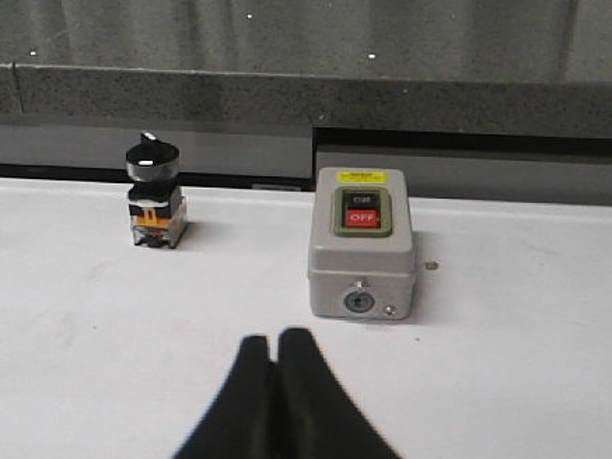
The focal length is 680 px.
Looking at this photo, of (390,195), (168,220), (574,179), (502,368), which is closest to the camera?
(502,368)

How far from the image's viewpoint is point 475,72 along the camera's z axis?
1.615ft

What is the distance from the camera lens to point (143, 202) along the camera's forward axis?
44.8 cm

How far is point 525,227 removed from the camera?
499mm

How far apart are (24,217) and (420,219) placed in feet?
0.962

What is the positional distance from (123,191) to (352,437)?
48.8 cm

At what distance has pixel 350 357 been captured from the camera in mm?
381

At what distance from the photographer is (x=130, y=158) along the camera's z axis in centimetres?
44.1

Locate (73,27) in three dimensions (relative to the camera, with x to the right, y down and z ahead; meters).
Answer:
(-0.206, -0.180, 0.597)

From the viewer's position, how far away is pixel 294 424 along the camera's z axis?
0.085m

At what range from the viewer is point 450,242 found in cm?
48.1

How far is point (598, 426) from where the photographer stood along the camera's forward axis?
0.340 metres

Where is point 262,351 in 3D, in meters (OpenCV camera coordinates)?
(-0.007, 0.019, 0.105)

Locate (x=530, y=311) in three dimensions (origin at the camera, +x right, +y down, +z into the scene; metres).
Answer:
(0.132, 0.048, 0.416)

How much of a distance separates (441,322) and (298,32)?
0.969 ft

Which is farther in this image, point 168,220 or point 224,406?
point 168,220

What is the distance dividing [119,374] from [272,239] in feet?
0.506

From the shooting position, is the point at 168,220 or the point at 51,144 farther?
the point at 51,144

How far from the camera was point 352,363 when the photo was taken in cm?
37.7

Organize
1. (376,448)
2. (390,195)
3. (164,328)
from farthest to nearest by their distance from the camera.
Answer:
(390,195) > (164,328) > (376,448)

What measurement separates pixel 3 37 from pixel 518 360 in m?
0.473

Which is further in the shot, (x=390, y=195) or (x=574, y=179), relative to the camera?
(x=574, y=179)

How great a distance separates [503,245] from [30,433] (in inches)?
12.50
